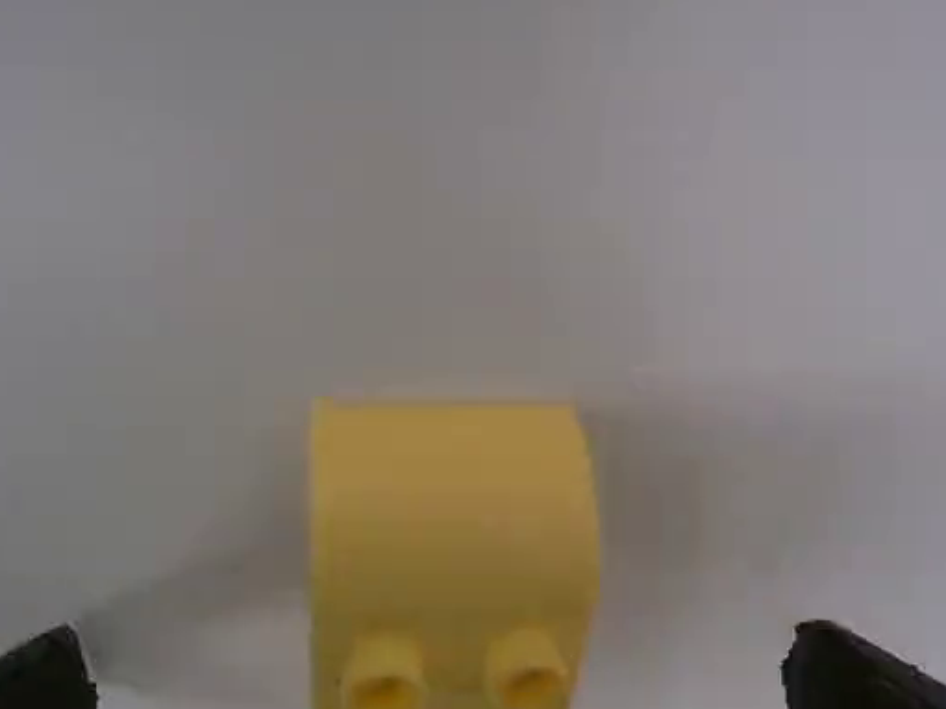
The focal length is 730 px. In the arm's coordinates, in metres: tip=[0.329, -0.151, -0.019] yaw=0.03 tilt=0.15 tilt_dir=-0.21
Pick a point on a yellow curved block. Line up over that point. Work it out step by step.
Yellow curved block: at (458, 584)
Spot straight below the gripper: (441, 665)
Error right in the picture ≈ 0.001 m
Error up in the picture ≈ 0.023 m
Picture right, in the arm's axes = (cos(yaw), sin(yaw)) = (cos(0.03), sin(0.03)) = (1.000, 0.030)
Picture up, in the arm's axes = (-sin(yaw), cos(yaw)) = (-0.030, 1.000)
Move = error right × picture right + error up × picture up = 0.001 × (1.000, 0.030) + 0.023 × (-0.030, 1.000) = (0.000, 0.023) m
Target = tip + move = (0.329, -0.151) + (0.000, 0.023) = (0.329, -0.128) m
Distance to move = √(0.000² + 0.023²) = 0.023 m
Already lined up (within 0.02 m)? 0.023 ≥ 0.02, so no
